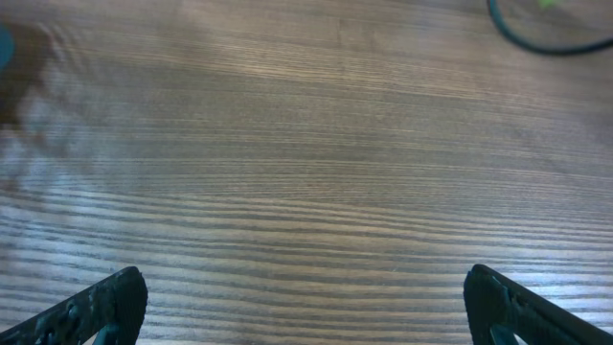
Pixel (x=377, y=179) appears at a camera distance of 24 centimeters.
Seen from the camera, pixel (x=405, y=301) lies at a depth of 20 centimeters.
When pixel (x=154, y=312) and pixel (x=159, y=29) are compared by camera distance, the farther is pixel (x=159, y=29).
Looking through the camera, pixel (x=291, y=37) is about 31 centimeters away.
